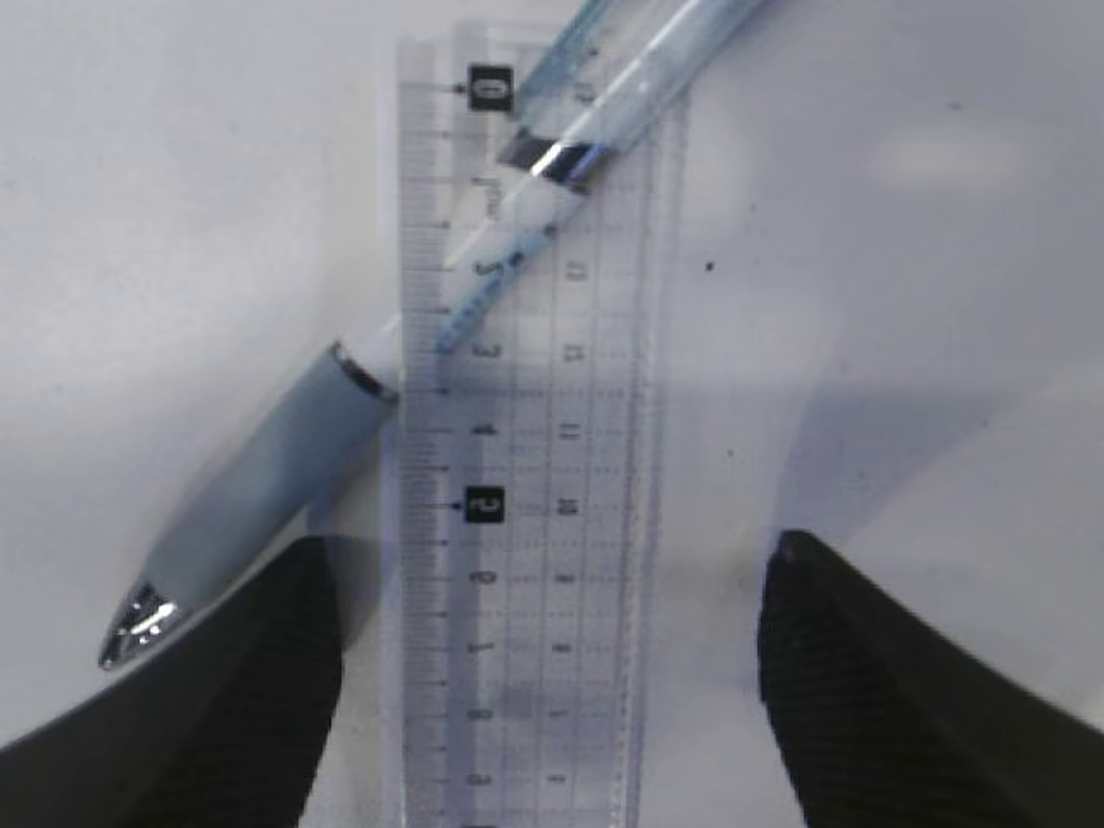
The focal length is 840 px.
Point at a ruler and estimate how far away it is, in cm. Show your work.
Location: (530, 426)
Opposite edges: (401, 425), (659, 425)
Size in pixels = 659 - 401 = 258 px
True size ≈ 3.6 cm
Depth = focal length × true size / size in pixels = 840 × 3.6 / 258 = 11.7 cm
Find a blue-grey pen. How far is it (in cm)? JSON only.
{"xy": [652, 43], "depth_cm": 9.9}
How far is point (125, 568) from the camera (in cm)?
11.9
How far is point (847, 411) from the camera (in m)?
0.122
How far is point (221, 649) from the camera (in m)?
0.087
